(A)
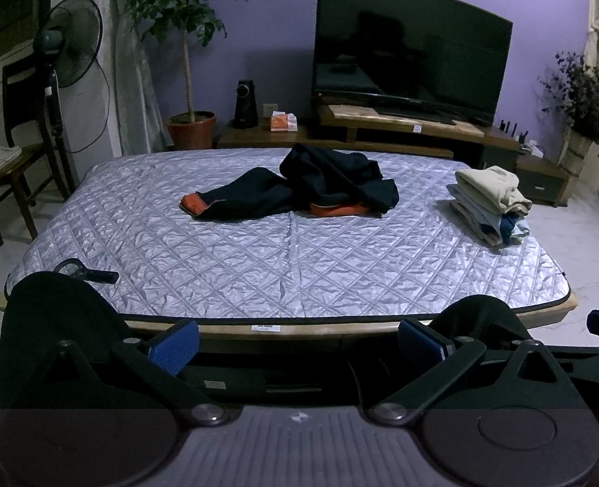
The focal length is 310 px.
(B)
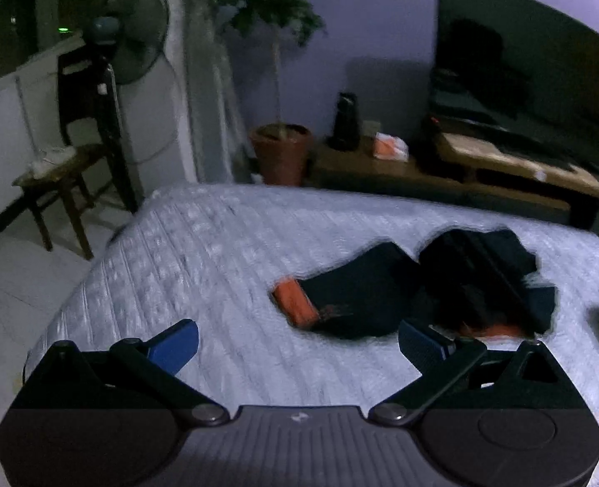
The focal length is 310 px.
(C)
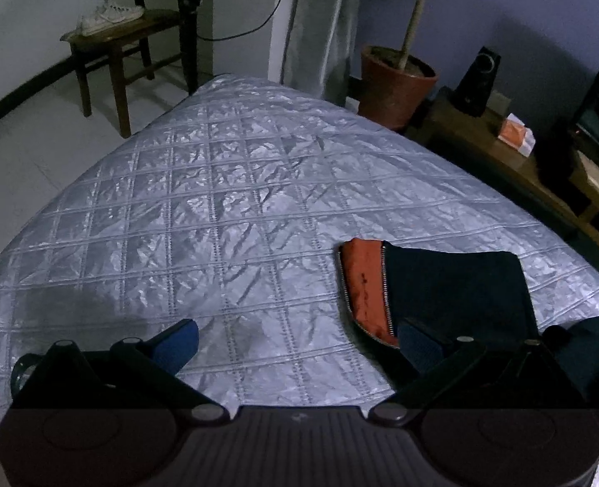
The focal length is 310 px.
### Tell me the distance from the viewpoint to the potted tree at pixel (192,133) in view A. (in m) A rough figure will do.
1.3 m.

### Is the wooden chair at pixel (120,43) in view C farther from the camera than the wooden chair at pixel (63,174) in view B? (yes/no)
No.

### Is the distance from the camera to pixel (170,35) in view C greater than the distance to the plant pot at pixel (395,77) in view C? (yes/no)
Yes.

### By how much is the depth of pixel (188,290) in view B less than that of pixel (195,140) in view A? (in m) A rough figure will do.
0.8 m.

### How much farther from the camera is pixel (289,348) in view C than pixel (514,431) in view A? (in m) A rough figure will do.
0.2 m.

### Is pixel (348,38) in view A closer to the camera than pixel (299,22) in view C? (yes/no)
No.

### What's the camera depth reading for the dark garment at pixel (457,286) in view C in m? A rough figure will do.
0.3 m.

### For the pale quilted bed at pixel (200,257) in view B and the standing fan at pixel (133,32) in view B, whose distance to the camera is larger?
The standing fan.

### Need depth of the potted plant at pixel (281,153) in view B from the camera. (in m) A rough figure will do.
1.2 m.

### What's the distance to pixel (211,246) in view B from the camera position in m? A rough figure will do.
0.6 m.

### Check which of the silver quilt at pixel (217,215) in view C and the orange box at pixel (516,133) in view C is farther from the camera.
The orange box.

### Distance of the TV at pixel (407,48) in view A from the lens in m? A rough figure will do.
1.3 m.

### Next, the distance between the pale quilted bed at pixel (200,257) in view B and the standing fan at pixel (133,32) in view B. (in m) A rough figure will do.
0.9 m.

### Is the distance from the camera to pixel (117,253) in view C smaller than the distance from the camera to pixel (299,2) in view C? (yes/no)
Yes.

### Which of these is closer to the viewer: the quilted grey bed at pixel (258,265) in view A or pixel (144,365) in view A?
Pixel (144,365) in view A.

